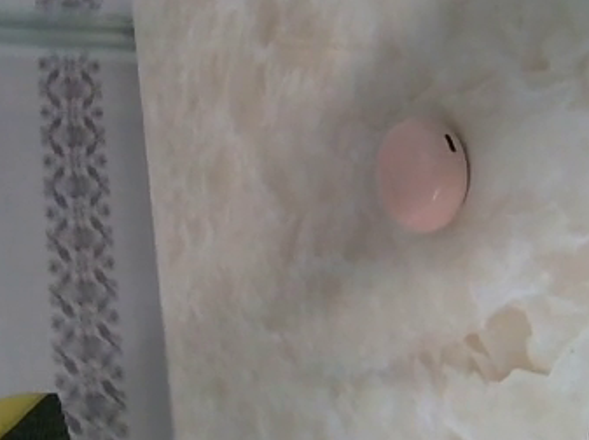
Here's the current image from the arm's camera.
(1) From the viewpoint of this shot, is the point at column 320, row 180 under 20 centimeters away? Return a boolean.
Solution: false
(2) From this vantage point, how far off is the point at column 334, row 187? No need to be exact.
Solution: 38 centimeters
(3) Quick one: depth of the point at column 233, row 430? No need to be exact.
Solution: 56 centimeters
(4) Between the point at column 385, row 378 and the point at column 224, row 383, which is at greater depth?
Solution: the point at column 224, row 383
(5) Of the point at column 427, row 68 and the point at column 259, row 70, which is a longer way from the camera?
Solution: the point at column 259, row 70
